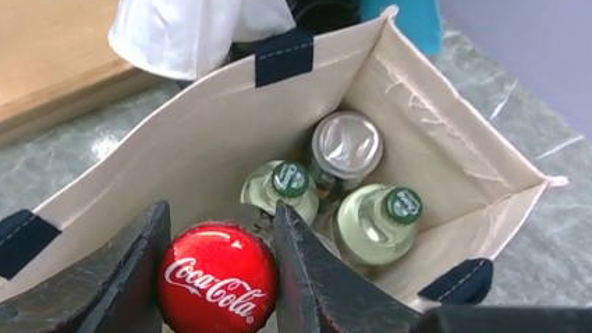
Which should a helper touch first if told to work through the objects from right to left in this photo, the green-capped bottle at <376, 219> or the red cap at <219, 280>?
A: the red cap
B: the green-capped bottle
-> B
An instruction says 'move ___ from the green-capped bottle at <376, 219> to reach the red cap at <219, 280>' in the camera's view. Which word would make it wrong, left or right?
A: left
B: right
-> B
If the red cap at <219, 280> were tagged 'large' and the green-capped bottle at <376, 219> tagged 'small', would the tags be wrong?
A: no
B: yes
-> B
